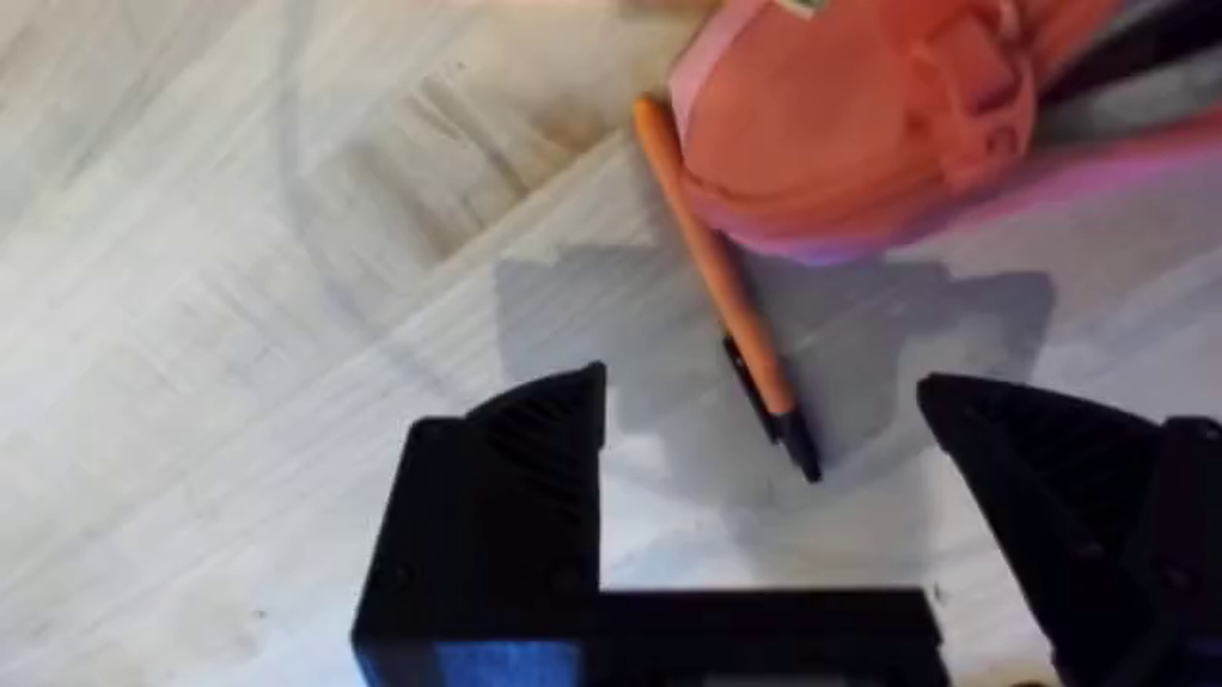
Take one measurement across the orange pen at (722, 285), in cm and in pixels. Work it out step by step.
Physical size: about 14.6 cm
Edge pixels: (641, 99), (809, 481)
Apparent size = sqrt((809 - 641)^2 + (481 - 99)^2) = 417 px
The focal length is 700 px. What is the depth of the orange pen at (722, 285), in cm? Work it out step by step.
Distance from the camera = focal length * physical size / apparent size = 700 * 14.6 / 417 = 24.5 cm
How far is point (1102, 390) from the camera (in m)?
0.241
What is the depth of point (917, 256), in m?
0.227
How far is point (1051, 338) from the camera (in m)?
0.235
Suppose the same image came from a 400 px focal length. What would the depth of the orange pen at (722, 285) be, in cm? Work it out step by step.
Distance from the camera = focal length * physical size / apparent size = 400 * 14.6 / 417 = 14.0 cm
